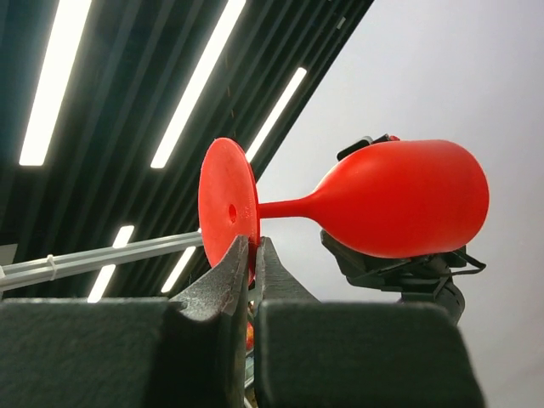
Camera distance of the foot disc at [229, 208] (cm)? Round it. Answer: around 17 cm
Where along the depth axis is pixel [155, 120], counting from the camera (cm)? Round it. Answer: around 209 cm
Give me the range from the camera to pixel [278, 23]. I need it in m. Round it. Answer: around 2.21 m
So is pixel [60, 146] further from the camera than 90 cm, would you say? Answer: yes
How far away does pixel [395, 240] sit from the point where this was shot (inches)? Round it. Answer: around 6 in
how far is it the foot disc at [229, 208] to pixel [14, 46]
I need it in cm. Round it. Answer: around 176 cm
